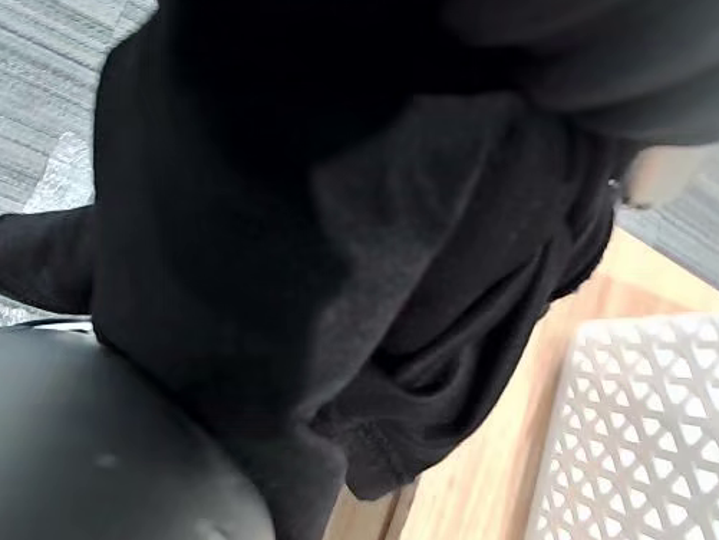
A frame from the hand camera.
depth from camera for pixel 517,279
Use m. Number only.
0.076
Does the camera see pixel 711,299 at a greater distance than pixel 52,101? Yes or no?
No.
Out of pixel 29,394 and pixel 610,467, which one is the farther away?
pixel 610,467
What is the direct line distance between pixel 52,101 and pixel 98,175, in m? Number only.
0.772
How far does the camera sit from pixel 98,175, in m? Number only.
0.069
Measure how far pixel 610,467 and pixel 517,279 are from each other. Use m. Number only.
0.186
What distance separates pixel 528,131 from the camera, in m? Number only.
0.063
